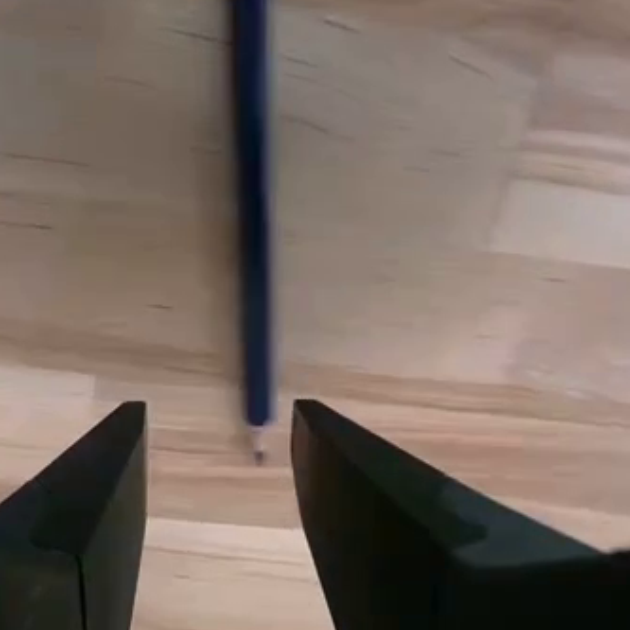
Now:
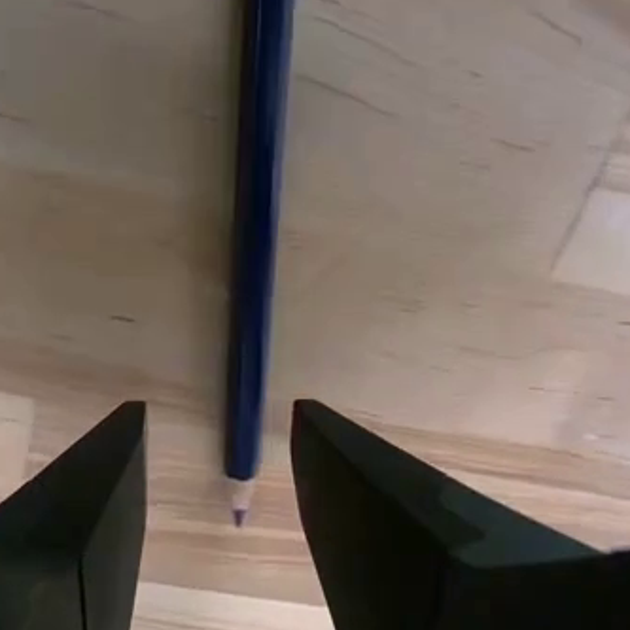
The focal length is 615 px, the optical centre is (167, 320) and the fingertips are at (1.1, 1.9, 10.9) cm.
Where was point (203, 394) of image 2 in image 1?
[225, 362]
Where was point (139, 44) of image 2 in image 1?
[157, 103]
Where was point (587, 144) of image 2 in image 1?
[500, 147]
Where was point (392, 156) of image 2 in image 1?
[354, 168]
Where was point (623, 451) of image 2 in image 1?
[561, 383]
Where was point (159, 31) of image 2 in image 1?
[172, 92]
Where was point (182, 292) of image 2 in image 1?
[203, 282]
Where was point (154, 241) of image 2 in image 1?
[178, 245]
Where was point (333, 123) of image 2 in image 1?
[307, 149]
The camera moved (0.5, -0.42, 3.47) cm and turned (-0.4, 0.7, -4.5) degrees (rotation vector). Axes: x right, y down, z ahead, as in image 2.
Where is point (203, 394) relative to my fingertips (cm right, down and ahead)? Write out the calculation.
Same point in image 1: (225, 362)
Lens distortion: small
With the camera's turn undone = (225, 362) rotated by (0.4, -0.7, 4.5) degrees = (214, 362)
Parallax in y = 362 − 394 = -32 px
Pixels from centre = 362 − 320 = 42 px
Depth = (focal length × move down − pixels from centre × move ahead) / parallax = (615 × (-0.42) − 42 × 3.47) / (-32) = (-258.3 − 145.74) / (-32) = -404.04 / (-32) = 12.6 cm
Right of the camera = (x − centre x) × depth / focal length = (203 − 167) × 12.6 / 615 = 0.7 cm
Down from the camera = (y − centre y) × depth / focal length = (394 − 320) × 12.6 / 615 = 1.5 cm
Offset = (right, down, depth) − fingertips = (0.7, 1.5, 12.6) − (1.1, 1.9, 10.9) = (-0.4, -0.4, 1.7) cm
Between the fingers? no
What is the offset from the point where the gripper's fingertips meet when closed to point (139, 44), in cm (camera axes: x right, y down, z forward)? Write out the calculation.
Same point in image 1: (157, 103)
Lens distortion: small
With the camera's turn undone = (157, 103) rotated by (0.4, -0.7, 4.5) degrees = (167, 98)
Parallax in y = 98 − 44 = 54 px
Pixels from centre = 98 − 320 = -222 px
Depth = (focal length × move down − pixels from centre × move ahead) / parallax = (615 × (-0.42) − (-222) × 3.47) / 54 = (-258.3 − (-770.34)) / 54 = 512.04 / 54 = 9.5 cm
Right of the camera = (x − centre x) × depth / focal length = (139 − 167) × 9.5 / 615 = -0.4 cm
Down from the camera = (y − centre y) × depth / focal length = (44 − 320) × 9.5 / 615 = -4.3 cm
Offset = (right, down, depth) − fingertips = (-0.4, -4.3, 9.5) − (1.1, 1.9, 10.9) = (-1.5, -6.2, -1.4) cm
Between the fingers? no
